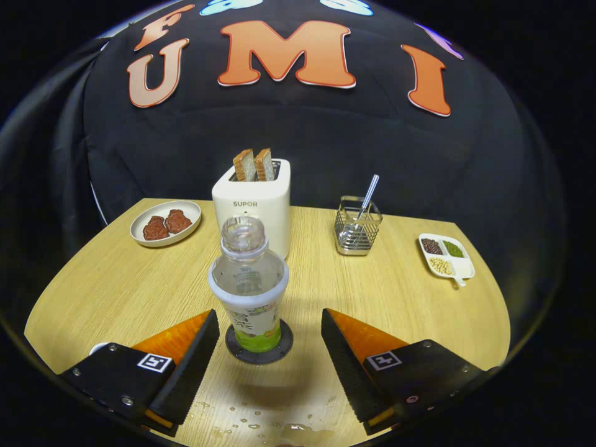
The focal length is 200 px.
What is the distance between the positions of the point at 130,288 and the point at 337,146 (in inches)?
22.74

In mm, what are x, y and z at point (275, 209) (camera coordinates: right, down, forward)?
(-32, -23, 289)

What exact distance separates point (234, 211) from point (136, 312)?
0.834 feet

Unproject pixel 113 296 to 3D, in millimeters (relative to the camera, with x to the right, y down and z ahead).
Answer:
(-328, 151, 231)

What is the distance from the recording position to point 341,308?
0.910 feet

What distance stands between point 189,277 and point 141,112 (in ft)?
2.202

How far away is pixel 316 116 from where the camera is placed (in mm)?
428

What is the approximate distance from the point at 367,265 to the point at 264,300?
0.970ft

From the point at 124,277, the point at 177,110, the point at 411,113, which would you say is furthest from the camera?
the point at 177,110

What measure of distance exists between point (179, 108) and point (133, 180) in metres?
0.443

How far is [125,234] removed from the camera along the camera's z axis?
1.340 ft

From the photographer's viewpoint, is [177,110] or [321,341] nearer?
[321,341]

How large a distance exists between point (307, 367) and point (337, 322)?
0.141 meters

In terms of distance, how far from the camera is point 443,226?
0.519m

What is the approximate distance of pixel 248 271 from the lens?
120 millimetres

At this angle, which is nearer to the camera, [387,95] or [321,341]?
[321,341]

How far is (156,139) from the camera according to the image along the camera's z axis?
19.94 inches

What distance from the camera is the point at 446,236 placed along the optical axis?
0.428m

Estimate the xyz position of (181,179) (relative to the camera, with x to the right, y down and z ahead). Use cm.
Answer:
(-38.7, -17.6, 59.3)

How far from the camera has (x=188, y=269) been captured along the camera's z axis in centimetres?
32.8

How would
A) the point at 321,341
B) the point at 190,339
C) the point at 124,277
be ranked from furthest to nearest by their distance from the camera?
the point at 124,277 → the point at 321,341 → the point at 190,339

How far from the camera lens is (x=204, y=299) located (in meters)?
0.271
